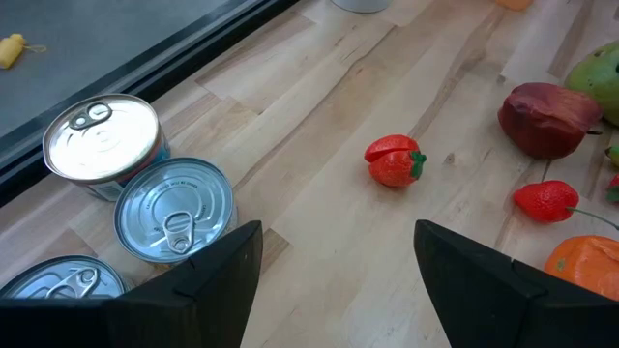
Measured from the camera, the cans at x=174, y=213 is 23.0 centimetres away.
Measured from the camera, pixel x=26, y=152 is 27.0 centimetres away.
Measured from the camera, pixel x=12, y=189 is 26.1 centimetres away.
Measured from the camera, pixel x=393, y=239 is 26.2 centimetres away.
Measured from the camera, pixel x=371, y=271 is 24.8 centimetres away.
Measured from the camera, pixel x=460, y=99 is 35.0 centimetres away.
